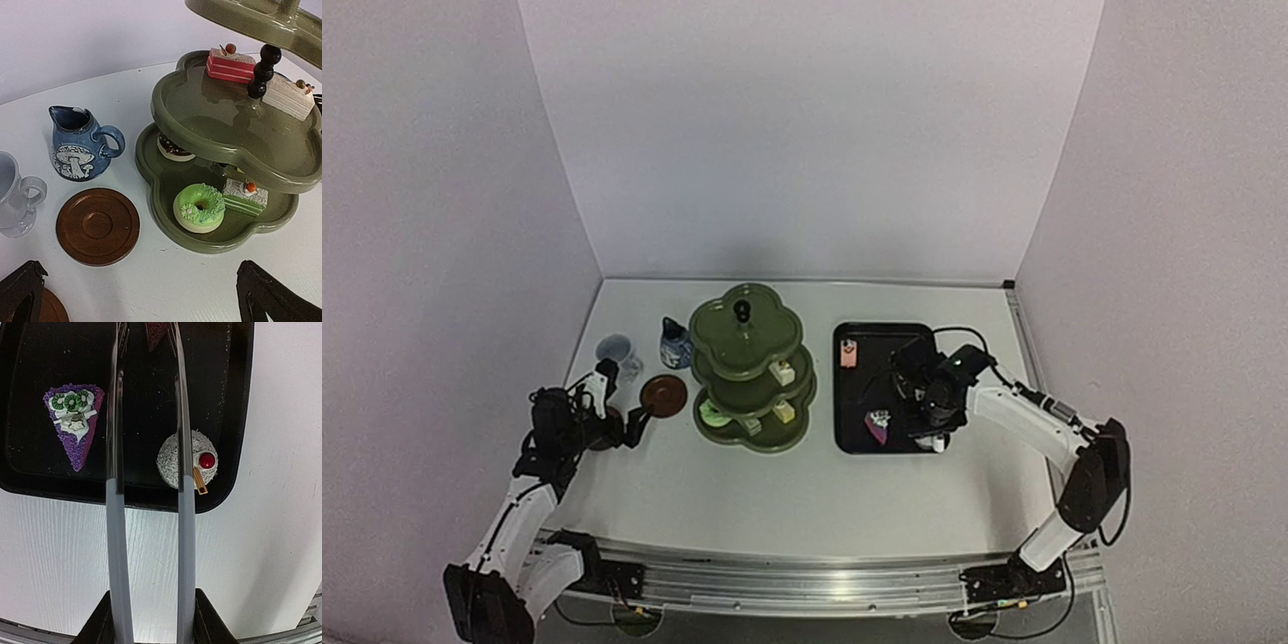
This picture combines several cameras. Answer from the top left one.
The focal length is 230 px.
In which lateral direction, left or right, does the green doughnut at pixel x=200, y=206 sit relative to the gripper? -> Right.
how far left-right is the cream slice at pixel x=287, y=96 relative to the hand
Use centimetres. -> 18.0 centimeters to the right.
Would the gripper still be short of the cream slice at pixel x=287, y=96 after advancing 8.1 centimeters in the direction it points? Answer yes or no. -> Yes.
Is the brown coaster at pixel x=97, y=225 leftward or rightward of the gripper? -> Left.
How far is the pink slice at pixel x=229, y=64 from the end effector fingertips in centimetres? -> 27.3 centimeters.
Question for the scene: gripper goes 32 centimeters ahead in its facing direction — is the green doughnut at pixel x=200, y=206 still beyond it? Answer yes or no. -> No.
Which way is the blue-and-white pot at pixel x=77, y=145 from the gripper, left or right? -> Left.
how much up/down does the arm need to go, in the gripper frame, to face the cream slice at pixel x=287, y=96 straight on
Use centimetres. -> 5.5 centimeters up.
